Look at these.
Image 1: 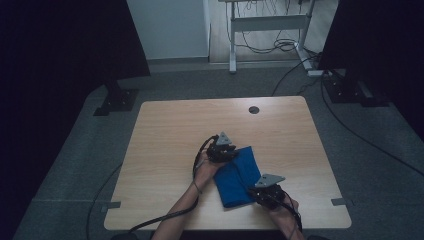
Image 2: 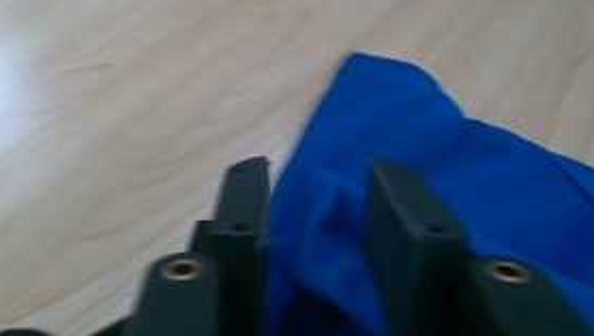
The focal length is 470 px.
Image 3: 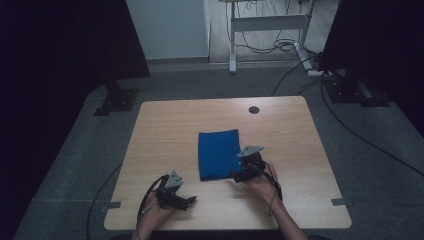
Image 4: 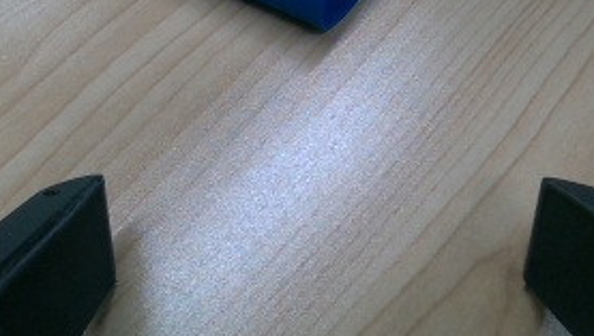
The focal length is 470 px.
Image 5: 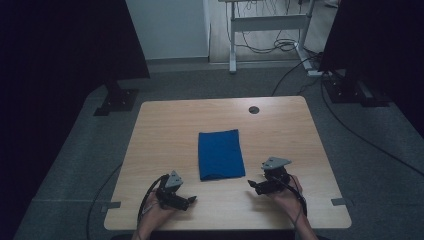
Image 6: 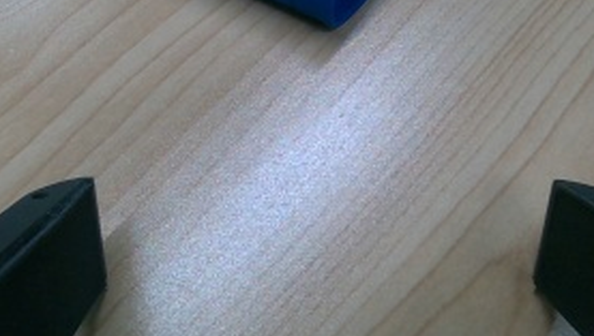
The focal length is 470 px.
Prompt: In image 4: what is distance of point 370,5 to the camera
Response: 13.7 cm

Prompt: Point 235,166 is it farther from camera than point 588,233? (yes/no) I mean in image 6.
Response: Yes

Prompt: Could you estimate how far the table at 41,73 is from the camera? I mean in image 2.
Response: 17.1 cm

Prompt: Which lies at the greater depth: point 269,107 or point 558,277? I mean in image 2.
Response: Point 269,107

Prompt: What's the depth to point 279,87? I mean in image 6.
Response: 12.0 cm

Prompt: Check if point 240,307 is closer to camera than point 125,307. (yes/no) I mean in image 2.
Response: Yes

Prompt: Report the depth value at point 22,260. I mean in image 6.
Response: 6.2 cm

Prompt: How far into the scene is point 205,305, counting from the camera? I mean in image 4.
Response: 9.5 cm

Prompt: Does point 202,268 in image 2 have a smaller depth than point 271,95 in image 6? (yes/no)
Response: Yes

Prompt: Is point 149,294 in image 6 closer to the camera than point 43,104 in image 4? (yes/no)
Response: Yes

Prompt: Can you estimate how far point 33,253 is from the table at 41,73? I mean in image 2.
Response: 7.7 cm

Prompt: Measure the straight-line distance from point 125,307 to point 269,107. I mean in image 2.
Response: 8.1 cm

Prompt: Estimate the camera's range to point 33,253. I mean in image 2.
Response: 12.8 cm

